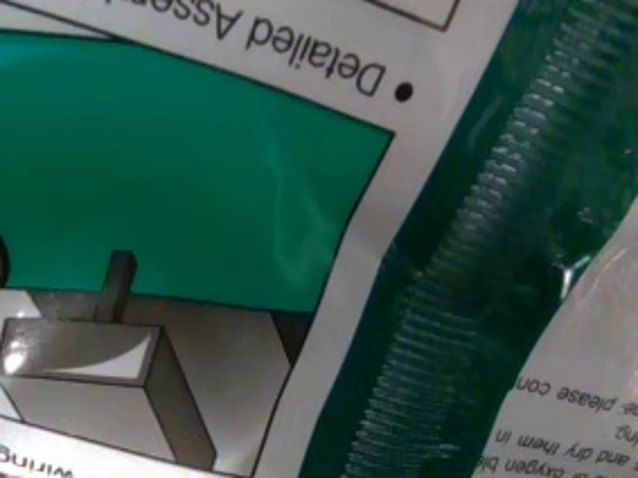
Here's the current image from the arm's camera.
> 10 centimetres — is the spot at pixel <269, 325> closer than that to the camera?
yes
> Roughly how far is the spot at pixel <152, 253> from the spot at pixel <316, 312> in the actual scene? Write numbers in words.
two centimetres
> the spot at pixel <235, 400> further than 20 centimetres from cam
no
> How far off is the spot at pixel <316, 312> from whoever took this picture? Write numbers in words.
eight centimetres
> How far is the spot at pixel <382, 55> from me, looking through this camera? Write numbers in words.
seven centimetres
> How far off is the spot at pixel <89, 118> from whoever took this picture? Write numbers in words.
seven centimetres
> Is the separation between the spot at pixel <614, 181> and the camera under 4 centimetres?
no
